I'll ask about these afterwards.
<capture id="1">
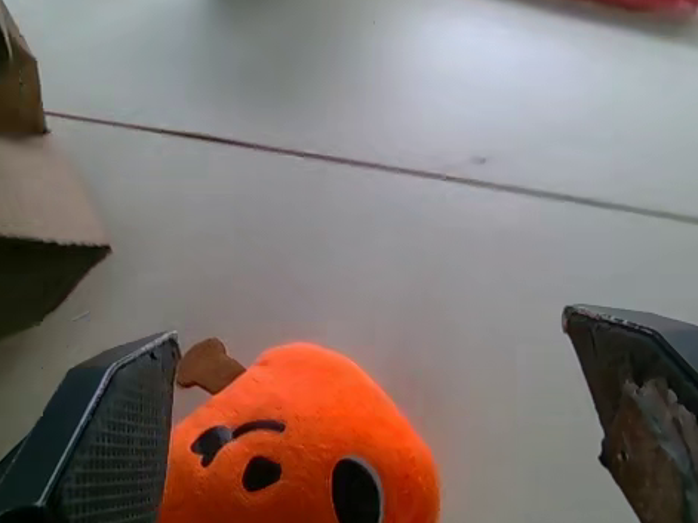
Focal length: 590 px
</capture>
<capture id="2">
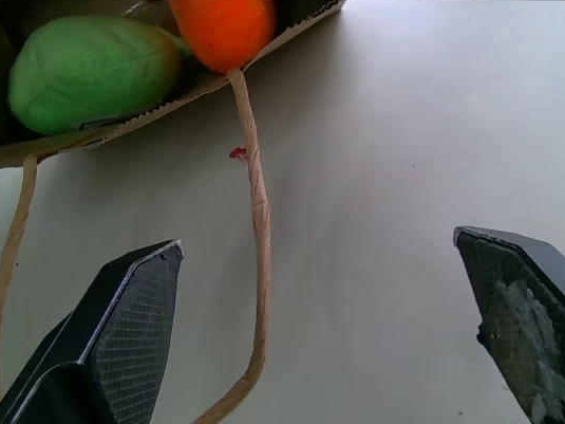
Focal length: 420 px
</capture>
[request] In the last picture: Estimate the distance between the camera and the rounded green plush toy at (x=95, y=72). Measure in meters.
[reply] 0.190
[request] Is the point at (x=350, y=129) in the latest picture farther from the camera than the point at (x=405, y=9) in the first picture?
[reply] No.
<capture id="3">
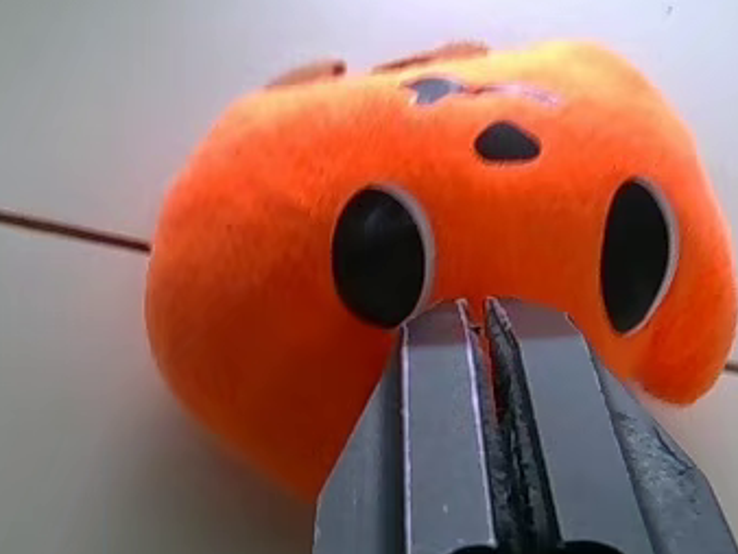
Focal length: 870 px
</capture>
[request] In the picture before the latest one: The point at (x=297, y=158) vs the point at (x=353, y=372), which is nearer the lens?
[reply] point at (x=353, y=372)
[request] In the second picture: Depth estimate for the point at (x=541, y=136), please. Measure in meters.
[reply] 0.157
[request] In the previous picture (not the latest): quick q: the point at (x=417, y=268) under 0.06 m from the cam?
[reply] No.
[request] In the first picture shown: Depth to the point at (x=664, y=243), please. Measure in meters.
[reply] 0.230
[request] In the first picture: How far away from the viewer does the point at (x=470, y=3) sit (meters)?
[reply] 0.343
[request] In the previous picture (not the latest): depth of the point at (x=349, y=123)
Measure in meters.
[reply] 0.187
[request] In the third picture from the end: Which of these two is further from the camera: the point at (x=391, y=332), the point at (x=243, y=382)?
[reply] point at (x=391, y=332)
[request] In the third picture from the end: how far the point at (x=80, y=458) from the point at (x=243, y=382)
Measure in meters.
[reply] 0.087
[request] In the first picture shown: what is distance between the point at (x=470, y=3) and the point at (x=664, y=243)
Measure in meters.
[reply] 0.186
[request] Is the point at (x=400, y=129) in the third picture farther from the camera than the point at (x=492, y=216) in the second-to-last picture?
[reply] No.
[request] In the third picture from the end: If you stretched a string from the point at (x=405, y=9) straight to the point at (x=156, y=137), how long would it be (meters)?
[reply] 0.165
